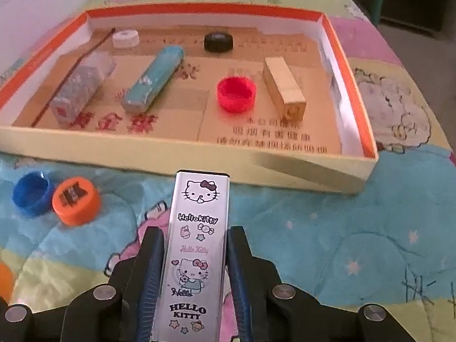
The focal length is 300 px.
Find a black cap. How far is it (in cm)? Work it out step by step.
Position in the image: (219, 40)
Edges: (203, 42), (233, 42)
Apparent span = 233 - 203 = 30 px
Actual span ≈ 3.0 cm
Depth = focal length * actual span / apparent span = 300 * 3.0 / 30 = 30.0 cm
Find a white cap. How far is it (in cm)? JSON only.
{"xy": [124, 38], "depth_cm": 30.0}
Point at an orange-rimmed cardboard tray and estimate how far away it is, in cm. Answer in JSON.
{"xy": [179, 160], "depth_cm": 17.4}
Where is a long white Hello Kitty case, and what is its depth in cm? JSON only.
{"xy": [195, 252], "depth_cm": 11.4}
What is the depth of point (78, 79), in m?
0.235
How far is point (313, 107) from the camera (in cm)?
22.1
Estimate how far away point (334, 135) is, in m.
0.202
